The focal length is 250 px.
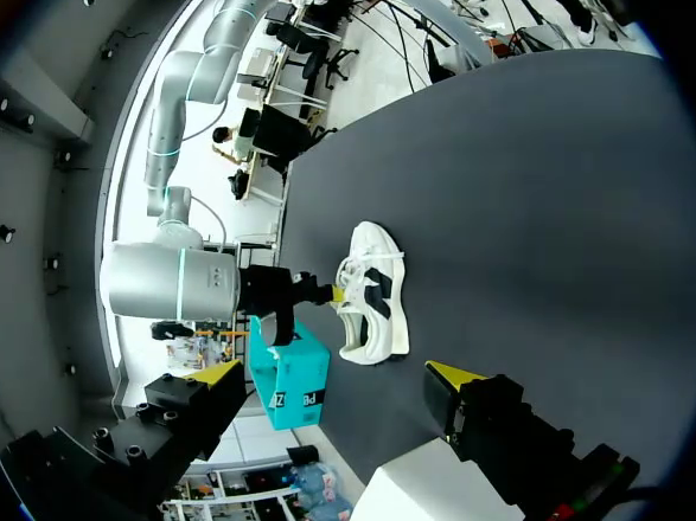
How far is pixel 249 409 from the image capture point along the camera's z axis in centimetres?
304.2

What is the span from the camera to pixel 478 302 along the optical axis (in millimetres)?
337

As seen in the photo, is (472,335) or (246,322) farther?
(246,322)

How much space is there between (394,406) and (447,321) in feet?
0.73

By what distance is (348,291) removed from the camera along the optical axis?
453mm

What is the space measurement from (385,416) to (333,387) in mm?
228

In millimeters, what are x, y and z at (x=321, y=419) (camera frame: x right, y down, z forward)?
(-79, 516, 692)

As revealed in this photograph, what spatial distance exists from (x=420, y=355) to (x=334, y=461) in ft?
7.87

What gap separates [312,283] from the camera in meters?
0.39

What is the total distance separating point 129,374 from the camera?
2468 mm

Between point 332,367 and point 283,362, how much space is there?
144 mm

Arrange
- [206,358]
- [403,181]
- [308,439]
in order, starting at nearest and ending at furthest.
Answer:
[403,181]
[308,439]
[206,358]

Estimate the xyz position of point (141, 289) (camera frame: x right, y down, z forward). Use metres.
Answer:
(-0.240, 0.031, 0.218)

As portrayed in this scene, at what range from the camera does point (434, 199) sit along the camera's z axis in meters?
0.43

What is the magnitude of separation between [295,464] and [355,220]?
9.180 feet

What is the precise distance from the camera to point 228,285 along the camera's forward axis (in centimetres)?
28.5

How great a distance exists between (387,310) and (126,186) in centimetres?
369.0

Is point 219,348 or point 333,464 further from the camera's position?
point 219,348

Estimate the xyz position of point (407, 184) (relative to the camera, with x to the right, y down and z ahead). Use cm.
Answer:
(12.2, -15.7, 48.8)

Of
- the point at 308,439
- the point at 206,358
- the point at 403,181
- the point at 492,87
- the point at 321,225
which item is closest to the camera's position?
the point at 492,87

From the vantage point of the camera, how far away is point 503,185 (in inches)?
12.19

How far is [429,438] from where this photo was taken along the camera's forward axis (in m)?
0.36
